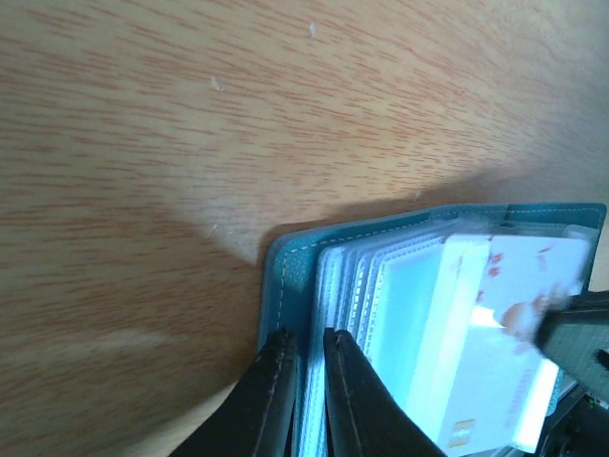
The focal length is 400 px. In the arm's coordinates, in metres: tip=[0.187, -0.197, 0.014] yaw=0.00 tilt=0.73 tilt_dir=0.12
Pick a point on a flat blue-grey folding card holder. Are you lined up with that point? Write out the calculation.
Flat blue-grey folding card holder: pixel (289, 266)
Spot straight below the gripper: (310, 352)
Offset right in the picture ≈ -0.003 m
Offset up in the picture ≈ 0.023 m
Picture right, in the arm's axes = (cos(yaw), sin(yaw)) = (cos(0.00), sin(0.00)) = (1.000, 0.000)
Picture up, in the arm's axes = (-sin(yaw), cos(yaw)) = (0.000, 1.000)
Move = offset right × picture right + offset up × picture up = -0.003 × (1.000, 0.000) + 0.023 × (0.000, 1.000) = (-0.003, 0.023) m
Target = tip + move = (0.187, -0.197) + (-0.003, 0.023) = (0.184, -0.174) m
Length of the move = √((-0.003)² + 0.023²) = 0.023 m
Lined up (within 0.02 m)? 0.023 ≥ 0.02, so no
